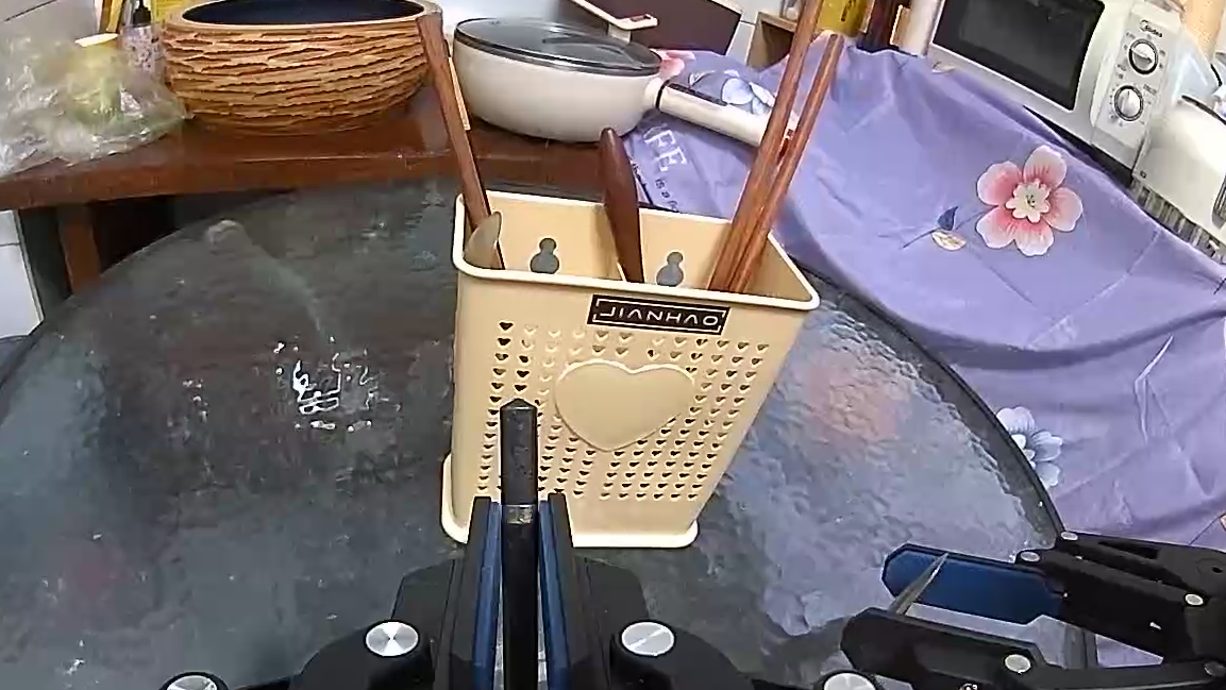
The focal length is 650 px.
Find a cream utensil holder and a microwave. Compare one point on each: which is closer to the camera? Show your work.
Cream utensil holder: pixel (644, 381), depth ≈ 25.4 cm
Microwave: pixel (1041, 49), depth ≈ 67.9 cm
Comparison: 25.4 < 67.9
Closer to the camera: cream utensil holder
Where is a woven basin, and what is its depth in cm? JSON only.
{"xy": [267, 64], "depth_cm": 64.3}
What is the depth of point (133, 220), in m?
0.766
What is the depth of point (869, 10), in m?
0.933
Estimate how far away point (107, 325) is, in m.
0.410
